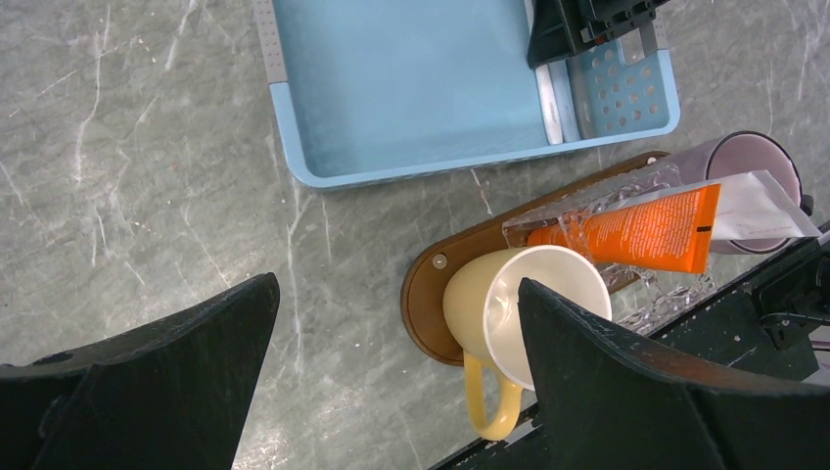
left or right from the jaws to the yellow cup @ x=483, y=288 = right
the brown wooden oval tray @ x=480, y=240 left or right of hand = right
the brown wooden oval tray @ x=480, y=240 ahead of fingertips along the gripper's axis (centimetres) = 13
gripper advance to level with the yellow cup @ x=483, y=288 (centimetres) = 5
